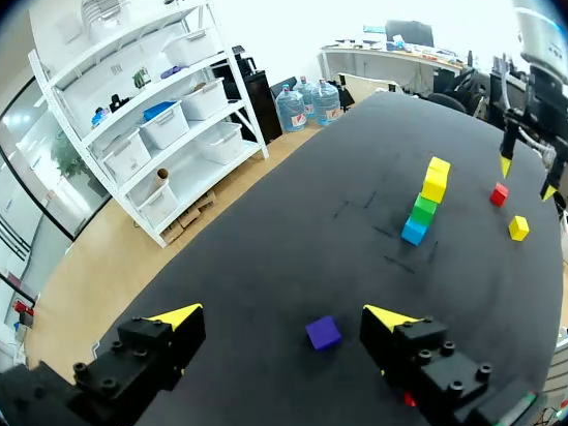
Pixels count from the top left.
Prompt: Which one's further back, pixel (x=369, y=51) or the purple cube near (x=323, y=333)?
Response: Pixel (x=369, y=51)

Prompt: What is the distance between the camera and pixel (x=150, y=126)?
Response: Around 106.4 centimeters

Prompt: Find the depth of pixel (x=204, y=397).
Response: Around 19.1 centimeters

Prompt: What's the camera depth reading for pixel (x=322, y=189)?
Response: Around 38.9 centimeters

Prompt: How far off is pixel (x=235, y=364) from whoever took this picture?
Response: Around 22.0 centimeters

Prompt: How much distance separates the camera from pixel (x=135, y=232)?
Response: Around 166.3 centimeters

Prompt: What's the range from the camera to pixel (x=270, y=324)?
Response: Around 25.0 centimeters

